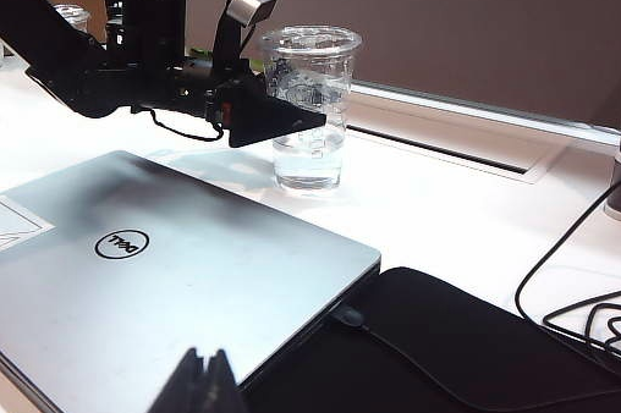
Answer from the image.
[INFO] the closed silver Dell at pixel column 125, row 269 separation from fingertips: 313 mm.
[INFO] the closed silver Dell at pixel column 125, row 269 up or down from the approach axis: Down.
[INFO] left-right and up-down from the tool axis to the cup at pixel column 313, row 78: Right 47 mm / down 112 mm.
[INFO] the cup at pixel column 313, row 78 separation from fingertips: 402 mm.
